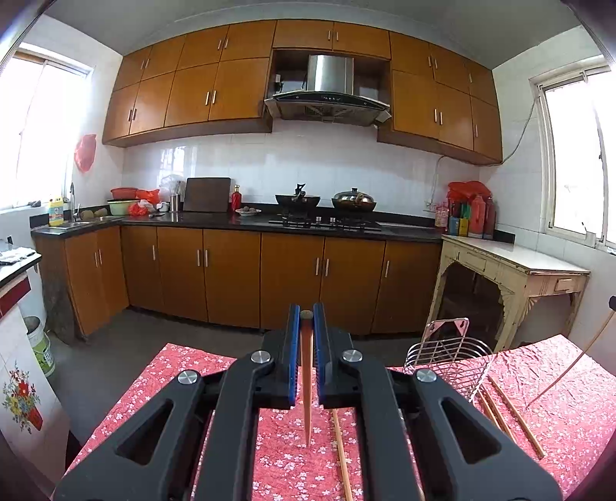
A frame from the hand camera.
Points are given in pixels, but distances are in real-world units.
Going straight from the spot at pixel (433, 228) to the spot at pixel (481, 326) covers 1.03 m.
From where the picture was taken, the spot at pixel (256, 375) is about 0.07 m away.
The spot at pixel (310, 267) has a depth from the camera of 1.43 m.
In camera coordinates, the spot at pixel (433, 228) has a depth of 1.87 m.
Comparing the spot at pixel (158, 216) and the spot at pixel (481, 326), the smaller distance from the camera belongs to the spot at pixel (481, 326).
